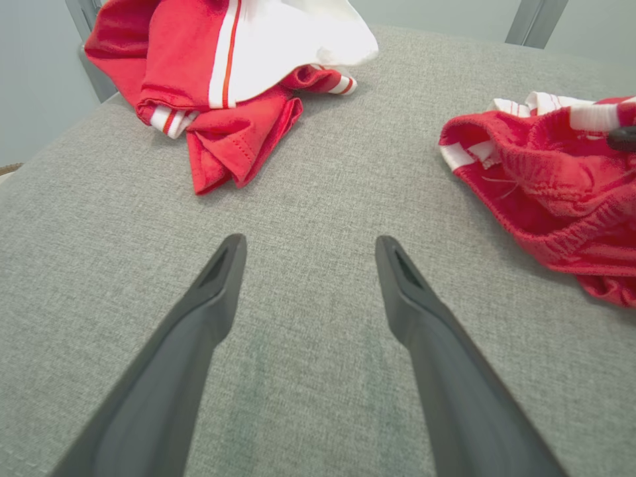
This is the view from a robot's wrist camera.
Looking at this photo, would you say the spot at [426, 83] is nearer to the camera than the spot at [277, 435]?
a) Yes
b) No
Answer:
b
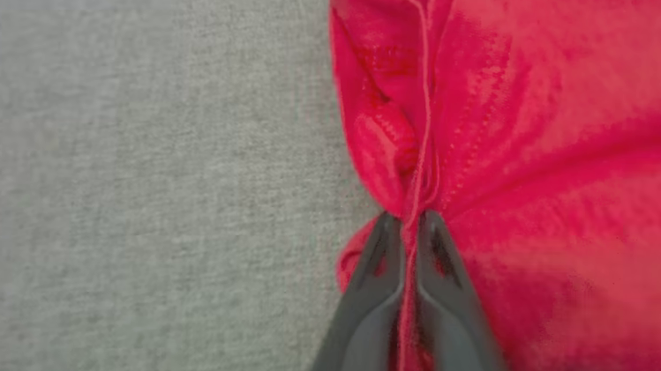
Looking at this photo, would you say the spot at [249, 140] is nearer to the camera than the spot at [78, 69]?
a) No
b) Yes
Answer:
b
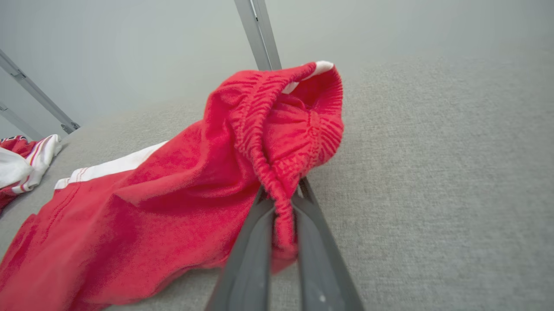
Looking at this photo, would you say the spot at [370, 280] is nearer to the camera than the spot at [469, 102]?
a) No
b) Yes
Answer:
b
